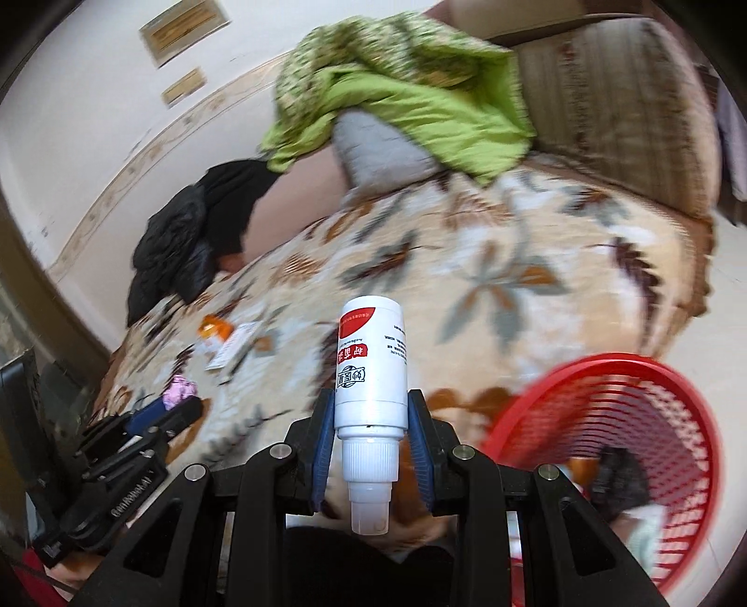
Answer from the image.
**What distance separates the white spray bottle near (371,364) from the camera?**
roughly 0.108 m

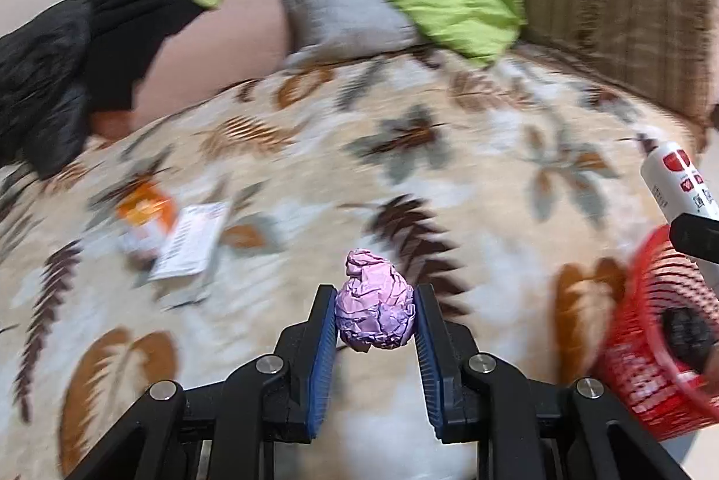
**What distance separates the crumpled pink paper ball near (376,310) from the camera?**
roughly 0.103 m

